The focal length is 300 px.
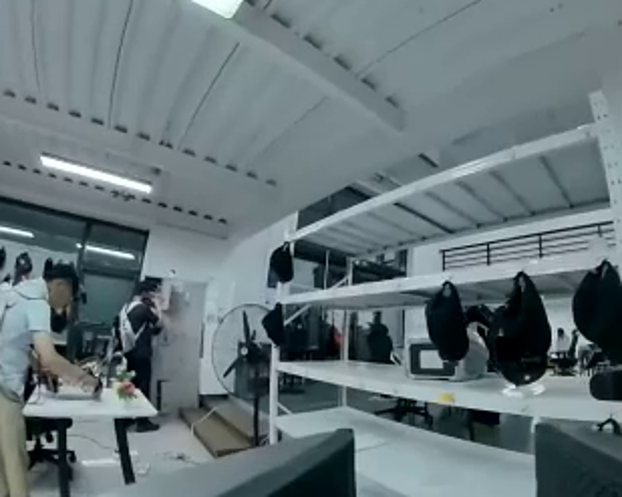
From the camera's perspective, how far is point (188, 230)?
4891 mm

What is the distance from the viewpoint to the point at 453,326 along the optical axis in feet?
2.780

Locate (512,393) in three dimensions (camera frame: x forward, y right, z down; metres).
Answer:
(0.710, 0.584, 0.452)

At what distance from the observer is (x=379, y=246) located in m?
2.160

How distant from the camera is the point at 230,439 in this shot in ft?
9.413

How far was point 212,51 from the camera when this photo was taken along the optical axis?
198.6 cm

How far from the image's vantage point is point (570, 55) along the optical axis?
1139mm

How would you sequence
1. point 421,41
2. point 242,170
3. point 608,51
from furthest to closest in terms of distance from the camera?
1. point 242,170
2. point 421,41
3. point 608,51

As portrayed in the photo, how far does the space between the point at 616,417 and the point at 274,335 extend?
181.6cm

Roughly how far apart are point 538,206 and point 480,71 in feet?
3.480

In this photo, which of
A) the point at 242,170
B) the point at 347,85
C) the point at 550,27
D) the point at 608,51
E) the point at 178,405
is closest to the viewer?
the point at 608,51

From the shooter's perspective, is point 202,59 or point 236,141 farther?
point 236,141

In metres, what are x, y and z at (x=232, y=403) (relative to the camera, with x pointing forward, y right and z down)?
(4.080, -1.192, 2.054)

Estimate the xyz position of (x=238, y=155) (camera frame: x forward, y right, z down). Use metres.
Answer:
(3.260, -0.762, -0.932)

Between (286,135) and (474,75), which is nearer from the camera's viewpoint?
(474,75)

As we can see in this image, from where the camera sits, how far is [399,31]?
1.550 meters

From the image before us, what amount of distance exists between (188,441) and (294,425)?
2.013 m

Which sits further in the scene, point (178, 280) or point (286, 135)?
point (178, 280)

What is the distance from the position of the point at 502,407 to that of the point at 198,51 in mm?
2586

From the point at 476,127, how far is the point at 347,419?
2.103 m

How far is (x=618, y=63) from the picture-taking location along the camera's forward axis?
87.3 cm

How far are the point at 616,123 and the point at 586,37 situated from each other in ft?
2.220

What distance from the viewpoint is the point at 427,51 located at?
1.620 m
